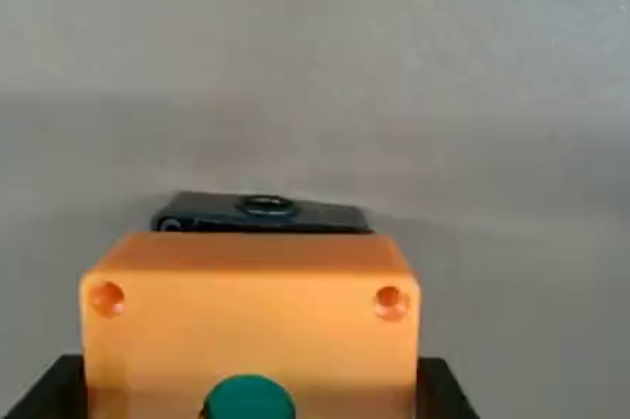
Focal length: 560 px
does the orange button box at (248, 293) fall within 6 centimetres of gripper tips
yep
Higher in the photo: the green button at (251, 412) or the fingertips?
the fingertips
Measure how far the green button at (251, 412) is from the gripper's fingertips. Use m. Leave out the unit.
0.027
